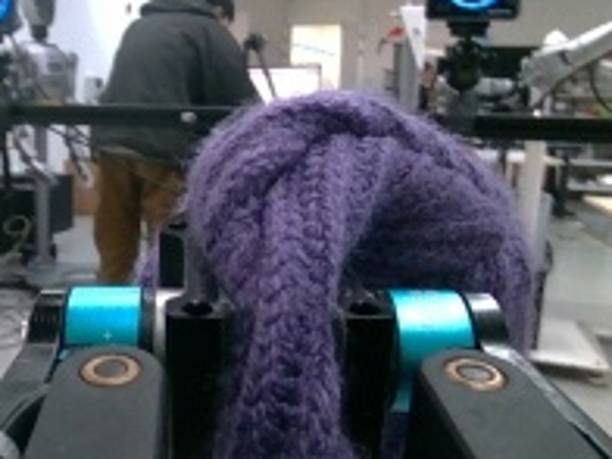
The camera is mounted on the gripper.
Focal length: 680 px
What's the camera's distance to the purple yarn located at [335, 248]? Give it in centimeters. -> 8.8 cm
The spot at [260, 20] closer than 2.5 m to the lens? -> No
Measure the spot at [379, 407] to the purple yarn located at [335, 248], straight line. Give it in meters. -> 0.021 m
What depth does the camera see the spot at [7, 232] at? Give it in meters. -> 3.494 m
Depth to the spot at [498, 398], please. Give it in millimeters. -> 74 mm
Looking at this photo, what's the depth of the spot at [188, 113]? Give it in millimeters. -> 1174 mm
